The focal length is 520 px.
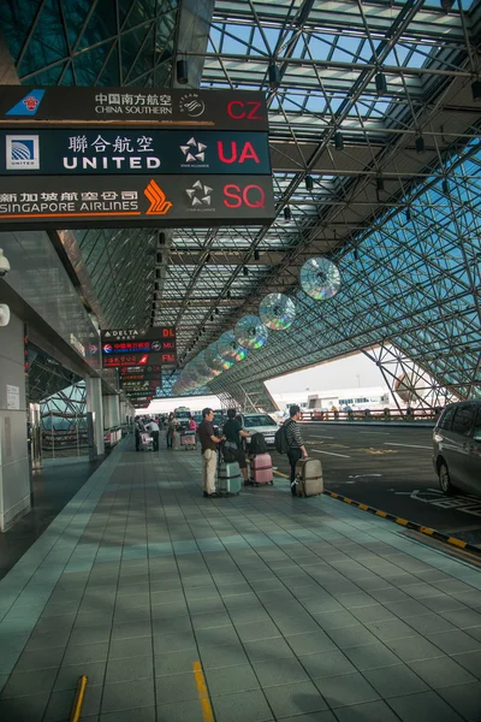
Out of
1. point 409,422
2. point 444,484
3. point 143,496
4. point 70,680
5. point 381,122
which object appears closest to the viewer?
point 70,680

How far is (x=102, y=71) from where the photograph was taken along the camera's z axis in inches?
425

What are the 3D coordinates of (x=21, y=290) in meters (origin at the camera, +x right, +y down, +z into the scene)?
(-3.69, -1.18, 8.73)

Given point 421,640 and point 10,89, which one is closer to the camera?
point 421,640

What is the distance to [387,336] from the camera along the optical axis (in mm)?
42844

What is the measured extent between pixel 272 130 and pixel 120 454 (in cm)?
1721

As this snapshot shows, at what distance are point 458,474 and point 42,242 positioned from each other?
30.4 ft

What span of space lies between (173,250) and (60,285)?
22.9m

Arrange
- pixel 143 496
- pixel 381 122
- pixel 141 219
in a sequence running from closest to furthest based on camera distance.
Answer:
pixel 141 219 < pixel 143 496 < pixel 381 122

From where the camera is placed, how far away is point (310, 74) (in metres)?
18.2

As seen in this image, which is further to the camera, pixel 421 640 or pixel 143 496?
pixel 143 496

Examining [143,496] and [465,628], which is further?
[143,496]

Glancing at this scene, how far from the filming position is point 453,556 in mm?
6059

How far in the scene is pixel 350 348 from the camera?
181 feet

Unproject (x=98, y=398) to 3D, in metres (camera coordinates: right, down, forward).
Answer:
(-7.06, 1.88, 25.75)

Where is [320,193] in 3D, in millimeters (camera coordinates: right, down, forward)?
(4513, -9468, 29344)

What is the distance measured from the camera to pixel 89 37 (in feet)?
31.9

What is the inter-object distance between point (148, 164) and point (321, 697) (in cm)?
547

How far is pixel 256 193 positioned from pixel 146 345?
705 inches

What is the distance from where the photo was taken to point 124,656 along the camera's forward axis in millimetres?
4020

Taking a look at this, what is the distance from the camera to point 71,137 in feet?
19.7

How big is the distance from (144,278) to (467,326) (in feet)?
69.2

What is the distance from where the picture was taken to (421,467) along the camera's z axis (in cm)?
1425
